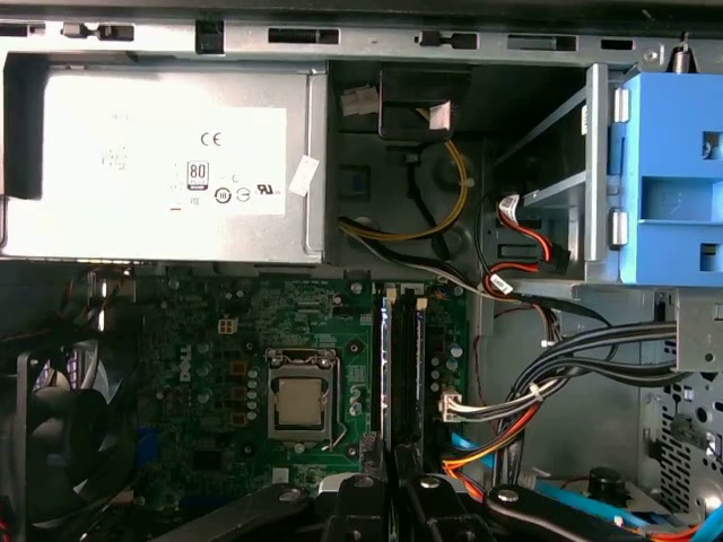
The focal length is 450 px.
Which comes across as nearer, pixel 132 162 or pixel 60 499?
pixel 132 162

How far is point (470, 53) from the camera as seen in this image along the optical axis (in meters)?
0.171

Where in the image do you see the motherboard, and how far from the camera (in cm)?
(216, 374), 32.3 cm

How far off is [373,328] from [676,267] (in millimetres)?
191

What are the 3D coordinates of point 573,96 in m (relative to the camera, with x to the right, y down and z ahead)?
(0.096, -0.081, 0.199)

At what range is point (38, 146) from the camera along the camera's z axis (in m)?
0.179

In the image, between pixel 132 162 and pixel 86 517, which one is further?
pixel 86 517

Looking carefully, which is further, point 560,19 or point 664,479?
point 664,479

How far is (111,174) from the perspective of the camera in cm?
17.9

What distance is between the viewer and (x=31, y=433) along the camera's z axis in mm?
184

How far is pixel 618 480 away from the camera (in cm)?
30.7

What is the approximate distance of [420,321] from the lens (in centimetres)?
30.5

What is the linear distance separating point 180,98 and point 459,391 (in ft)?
0.837

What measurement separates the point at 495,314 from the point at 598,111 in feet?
0.615

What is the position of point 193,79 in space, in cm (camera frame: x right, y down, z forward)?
(-6.7, -8.0, 17.9)

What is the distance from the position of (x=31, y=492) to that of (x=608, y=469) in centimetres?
34.7

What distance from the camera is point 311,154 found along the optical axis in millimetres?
180

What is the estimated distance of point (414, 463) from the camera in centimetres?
12.6
